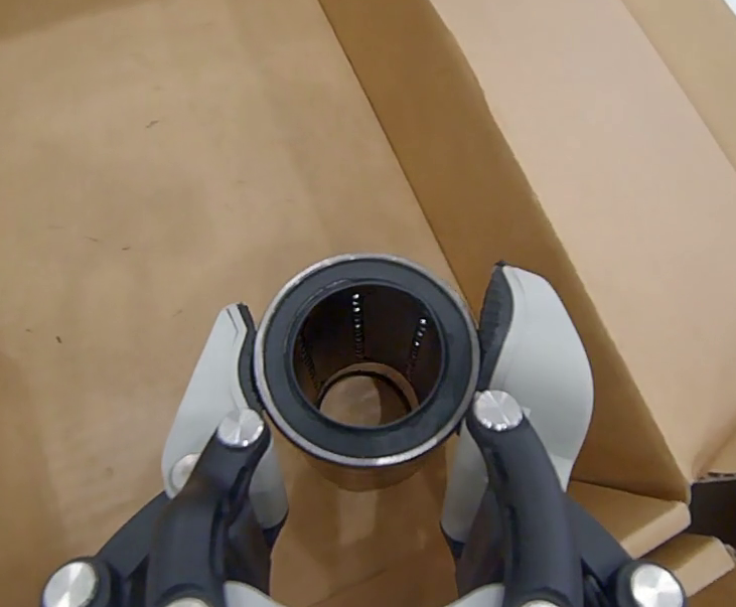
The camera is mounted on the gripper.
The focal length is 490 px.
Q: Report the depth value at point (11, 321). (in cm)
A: 18.2 centimetres
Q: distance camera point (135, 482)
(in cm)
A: 17.1 centimetres
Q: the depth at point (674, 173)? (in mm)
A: 199 millimetres
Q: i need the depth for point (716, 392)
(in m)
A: 0.142 metres
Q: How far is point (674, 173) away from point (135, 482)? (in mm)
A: 247 millimetres
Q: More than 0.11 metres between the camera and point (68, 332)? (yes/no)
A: yes
